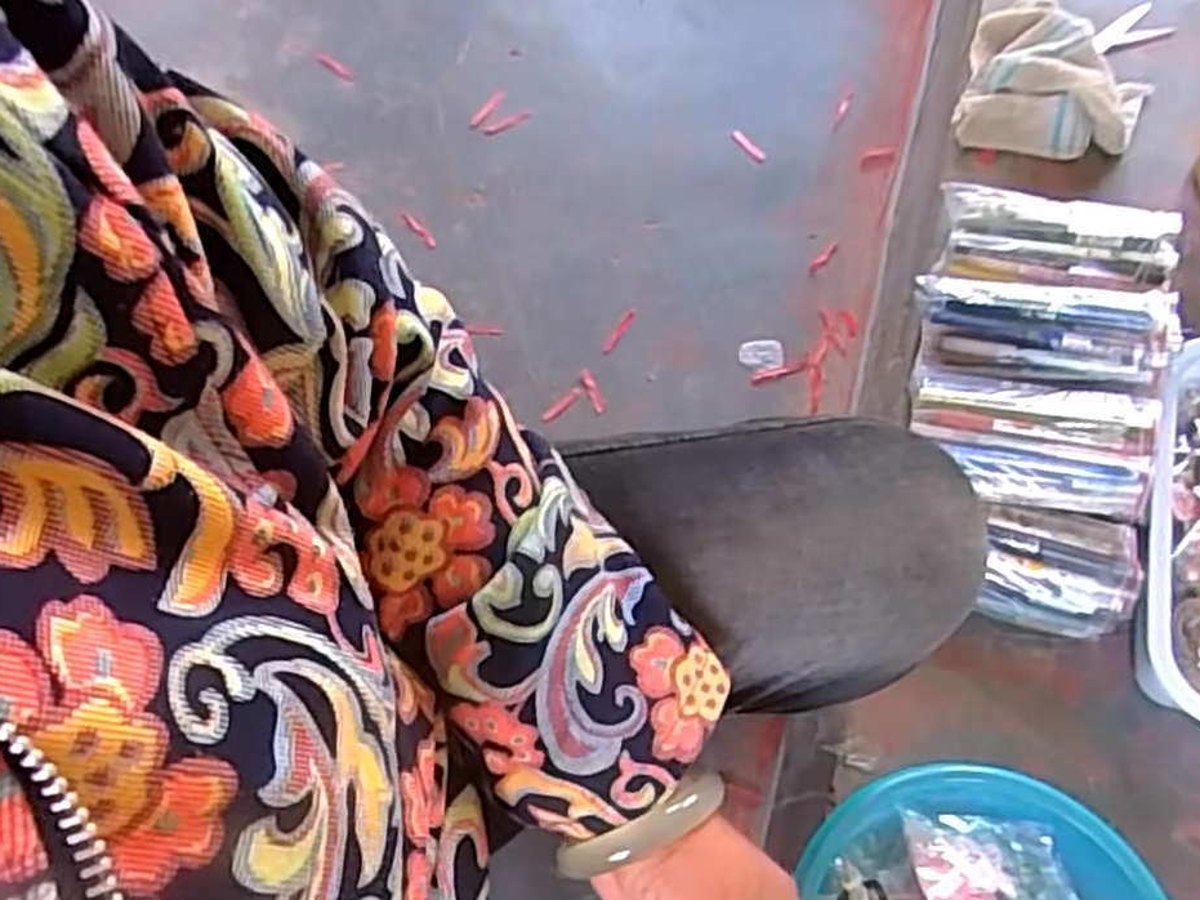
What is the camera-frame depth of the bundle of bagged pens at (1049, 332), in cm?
66.1
